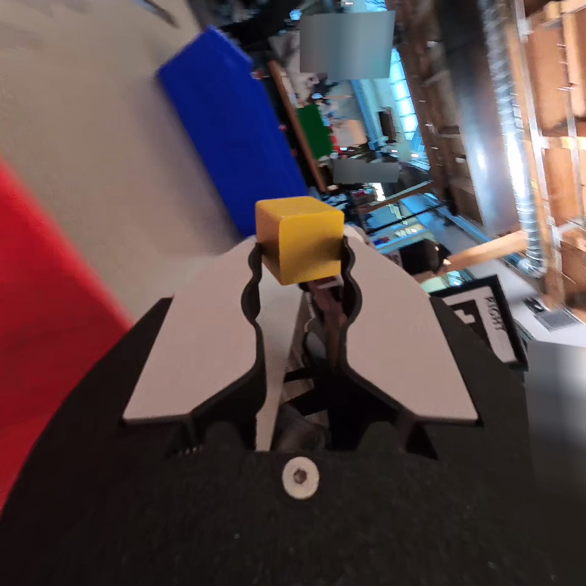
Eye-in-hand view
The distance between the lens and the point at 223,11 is 3481mm.
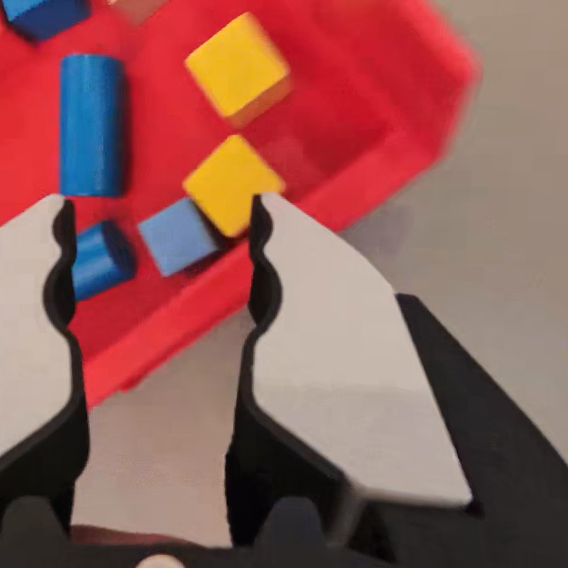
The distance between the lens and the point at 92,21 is 219mm.
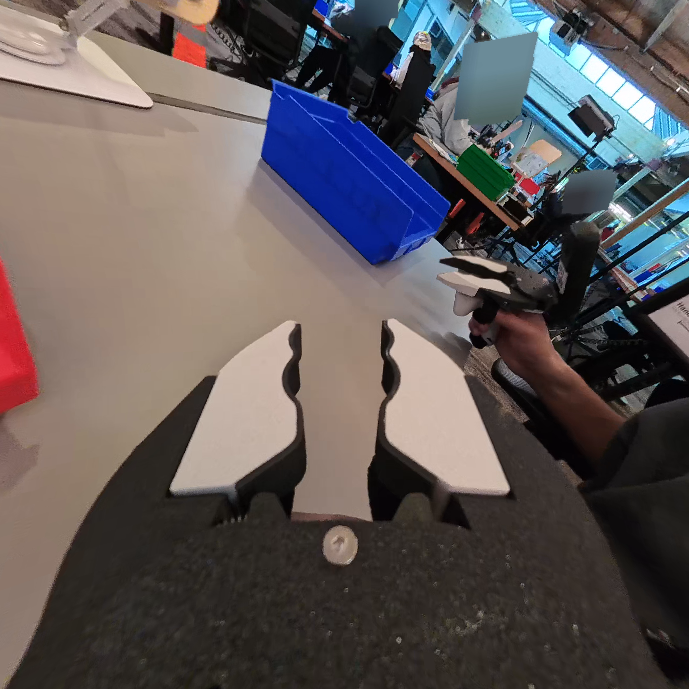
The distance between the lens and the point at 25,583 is 123mm.
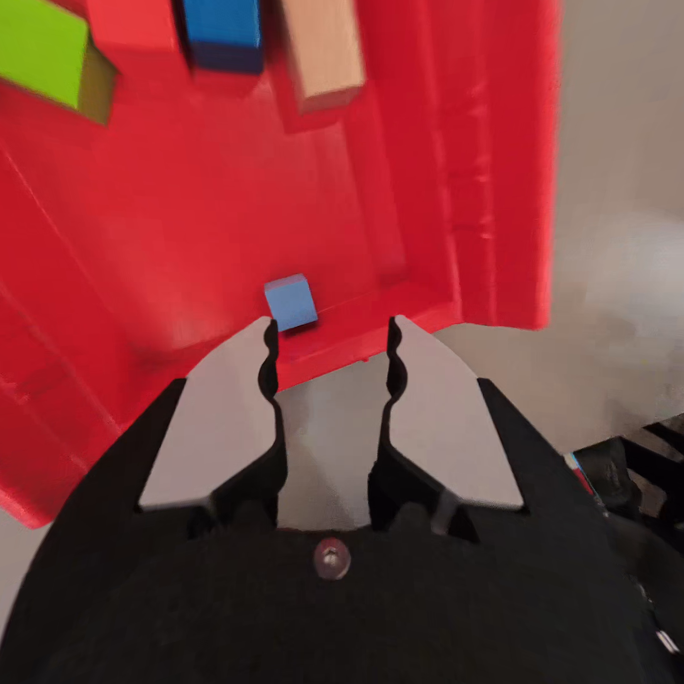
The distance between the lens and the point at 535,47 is 95mm.
